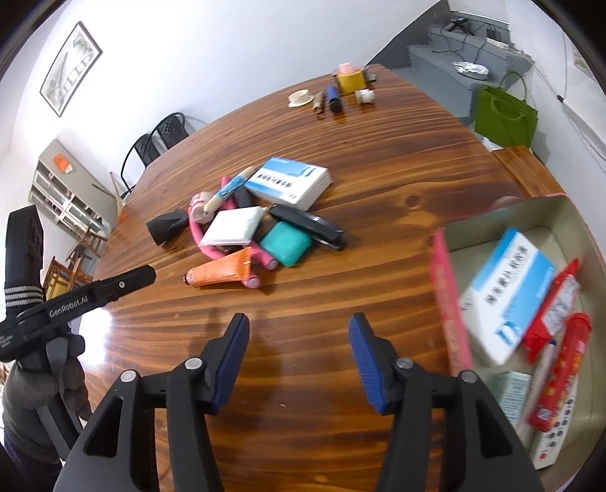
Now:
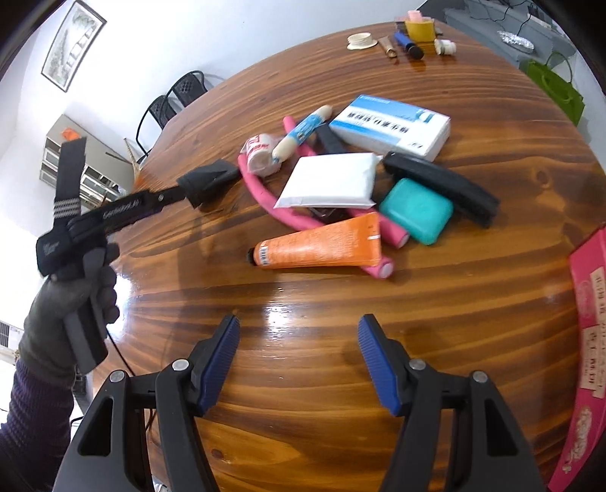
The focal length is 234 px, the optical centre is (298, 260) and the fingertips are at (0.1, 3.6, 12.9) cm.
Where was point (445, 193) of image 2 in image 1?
[304, 229]
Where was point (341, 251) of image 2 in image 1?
[228, 272]
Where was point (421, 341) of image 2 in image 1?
[278, 332]
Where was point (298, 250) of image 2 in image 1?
[207, 272]
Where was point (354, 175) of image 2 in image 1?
[241, 223]
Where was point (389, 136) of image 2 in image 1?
[277, 191]
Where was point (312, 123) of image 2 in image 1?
[235, 183]
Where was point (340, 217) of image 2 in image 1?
[238, 251]
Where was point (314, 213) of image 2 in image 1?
[223, 249]
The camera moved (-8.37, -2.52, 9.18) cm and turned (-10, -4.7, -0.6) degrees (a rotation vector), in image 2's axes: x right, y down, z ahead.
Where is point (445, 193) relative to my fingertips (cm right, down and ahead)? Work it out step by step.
In image 1: (304, 229)
Lens distortion: too large to triangulate
Depth by eye ≈ 14.4 cm
Right of the camera ≈ 10.9 cm
Down from the camera ≈ -5.0 cm
Offset = (right, down, depth) − fingertips = (10.9, -5.0, 14.4) − (0.1, 3.6, 12.9) = (10.8, -8.6, 1.5) cm
Is that point where the fingertips would close? no
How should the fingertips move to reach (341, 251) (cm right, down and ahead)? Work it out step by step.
In image 1: (228, 272)
Lens distortion: small
With the camera's turn undone = (228, 272) rotated by (10, 4.7, 0.6) degrees = (248, 231)
Disparity in x = 248 − 341 = -93 px
Pixels from centre = 248 − 298 = -50 px
Depth = (focal length × move right − pixels from centre × move ahead) ÷ disparity = (234 × (-8.37) − (-50) × 9.18) ÷ (-93) = (-1958.58 − (-459)) ÷ (-93) = -1499.58 ÷ (-93) = 16.1 cm
Right of the camera = (x − centre x) × depth ÷ focal length = (341 − 298) × 16.1 ÷ 234 = 3.0 cm
Down from the camera = (y − centre y) × depth ÷ focal length = (251 − 260) × 16.1 ÷ 234 = -0.6 cm
Offset = (right, down, depth) − fingertips = (3.0, -0.6, 16.1) − (0.1, 3.6, 12.9) = (2.9, -4.2, 3.2) cm
Is that point where the fingertips would close? no
